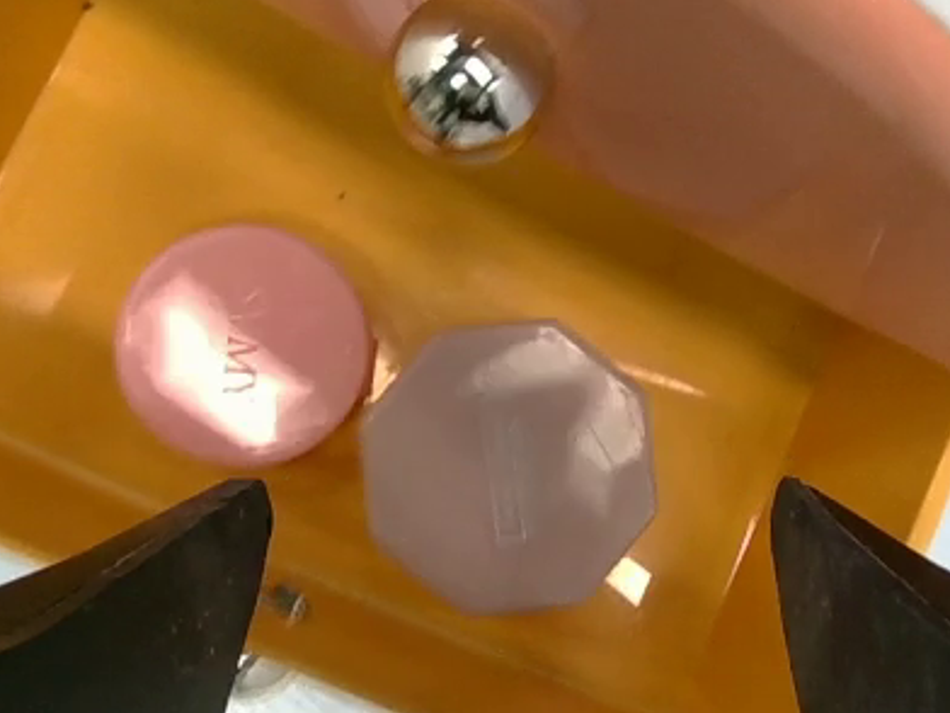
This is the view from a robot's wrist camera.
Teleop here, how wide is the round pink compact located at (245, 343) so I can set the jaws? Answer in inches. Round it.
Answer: 2 inches.
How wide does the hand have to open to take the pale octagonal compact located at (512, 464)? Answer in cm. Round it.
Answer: 6 centimeters.
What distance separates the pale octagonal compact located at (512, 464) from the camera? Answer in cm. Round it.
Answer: 21 centimeters.
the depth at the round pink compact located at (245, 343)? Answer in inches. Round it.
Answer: 8 inches.
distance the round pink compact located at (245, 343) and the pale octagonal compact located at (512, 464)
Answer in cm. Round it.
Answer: 7 centimeters.
